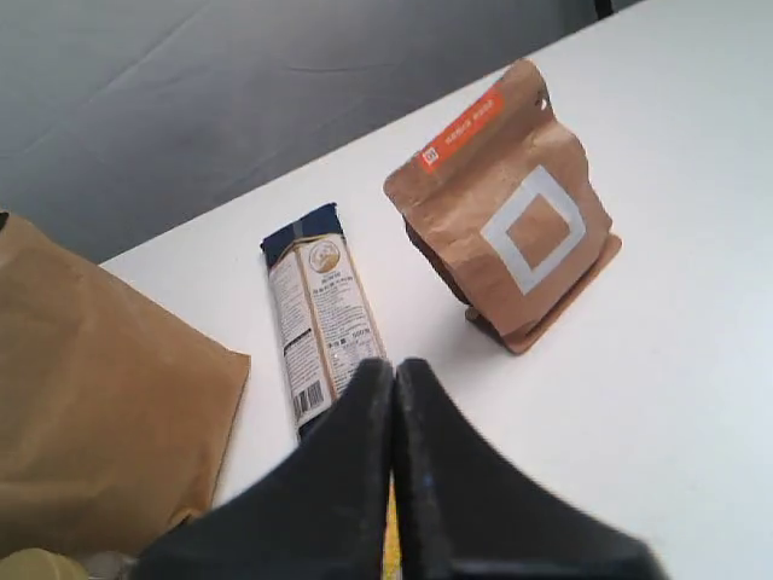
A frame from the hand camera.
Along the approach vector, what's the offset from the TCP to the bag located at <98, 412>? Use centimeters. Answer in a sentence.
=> The forward offset of the bag located at <98, 412> from the gripper's fingertips along the tool axis is 22.5 centimeters.
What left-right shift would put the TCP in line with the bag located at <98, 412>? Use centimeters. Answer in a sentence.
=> To line the gripper up with the bag located at <98, 412>, it needs to move 18.0 centimeters to the left.
